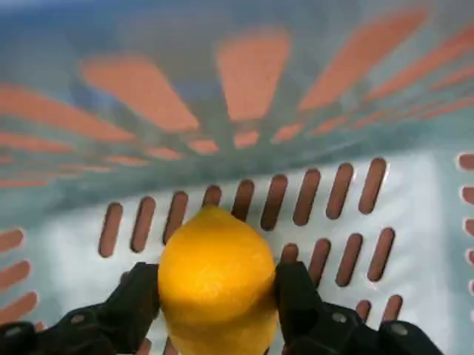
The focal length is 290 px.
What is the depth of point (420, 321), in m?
0.194
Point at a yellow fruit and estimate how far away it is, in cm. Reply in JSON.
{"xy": [216, 271], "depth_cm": 11.7}
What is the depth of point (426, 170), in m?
0.184
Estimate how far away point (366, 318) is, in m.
0.194
